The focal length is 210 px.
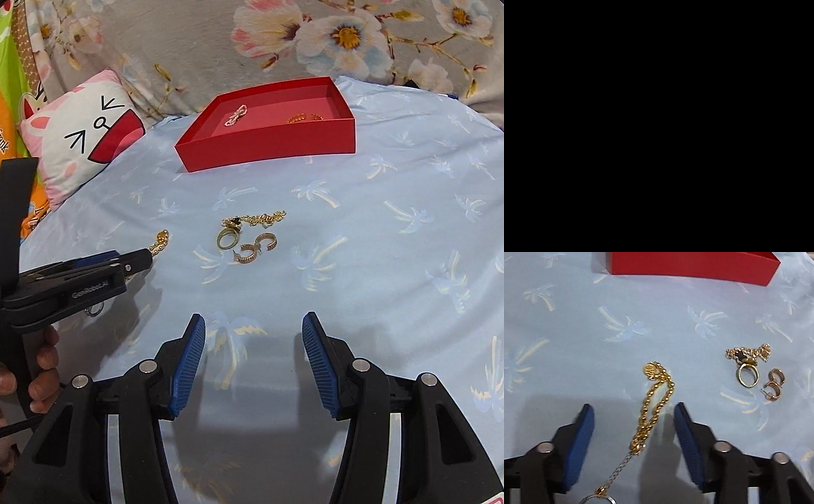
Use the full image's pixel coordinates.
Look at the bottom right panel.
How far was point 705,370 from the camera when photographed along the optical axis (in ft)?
0.529

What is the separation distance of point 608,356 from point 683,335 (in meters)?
0.069

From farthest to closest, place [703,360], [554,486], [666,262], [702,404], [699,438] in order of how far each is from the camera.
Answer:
[666,262], [703,360], [702,404], [699,438], [554,486]

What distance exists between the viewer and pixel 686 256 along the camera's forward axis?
207mm

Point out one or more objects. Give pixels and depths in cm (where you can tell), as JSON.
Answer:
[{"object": "gold ring", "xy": [747, 374]}, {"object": "gold chain", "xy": [654, 404]}, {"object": "red tray", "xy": [686, 259], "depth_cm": 21.1}]

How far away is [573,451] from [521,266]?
26.5 cm

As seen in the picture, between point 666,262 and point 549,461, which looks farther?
point 666,262

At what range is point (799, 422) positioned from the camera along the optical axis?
14.9cm

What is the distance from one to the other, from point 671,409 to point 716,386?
0.042 meters

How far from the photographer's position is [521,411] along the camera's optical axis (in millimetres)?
115

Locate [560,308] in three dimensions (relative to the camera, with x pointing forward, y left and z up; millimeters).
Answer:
(170, 92, 64)

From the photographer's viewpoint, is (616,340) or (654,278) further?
(654,278)

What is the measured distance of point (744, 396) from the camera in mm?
154

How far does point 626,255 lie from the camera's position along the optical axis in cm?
19.4

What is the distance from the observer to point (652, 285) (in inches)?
8.32

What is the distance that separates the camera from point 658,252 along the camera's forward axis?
0.197m

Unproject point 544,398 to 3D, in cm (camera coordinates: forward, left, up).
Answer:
(12.4, 7.6, -1.6)

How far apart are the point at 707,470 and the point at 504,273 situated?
305 mm
